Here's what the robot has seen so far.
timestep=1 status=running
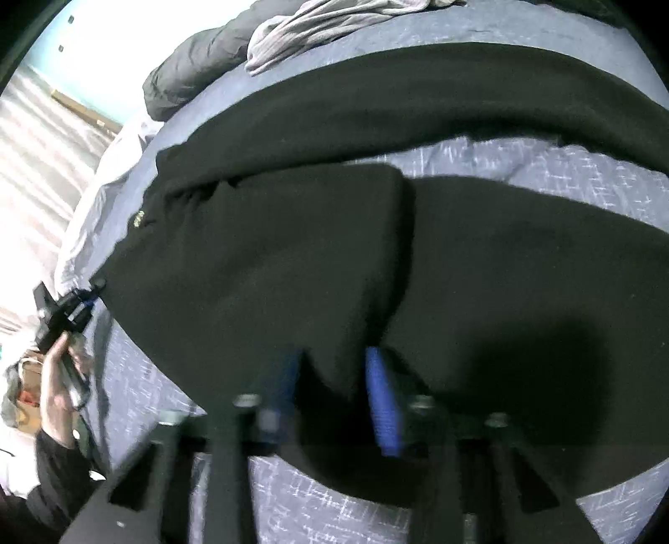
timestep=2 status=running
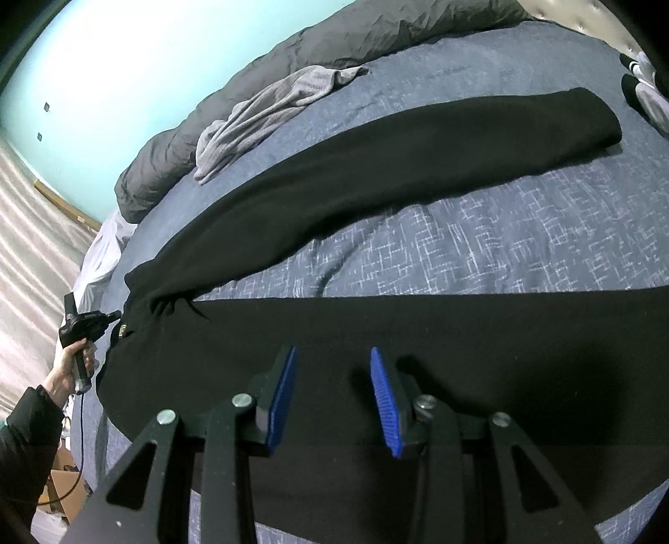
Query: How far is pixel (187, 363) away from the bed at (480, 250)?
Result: 28.7 centimetres
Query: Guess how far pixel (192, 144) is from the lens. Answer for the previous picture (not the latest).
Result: 33.3 centimetres
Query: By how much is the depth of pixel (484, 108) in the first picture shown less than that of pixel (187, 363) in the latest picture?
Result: 11.3 centimetres
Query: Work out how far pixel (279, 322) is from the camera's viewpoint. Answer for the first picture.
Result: 14.2 centimetres
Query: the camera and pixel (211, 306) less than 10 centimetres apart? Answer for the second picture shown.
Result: no
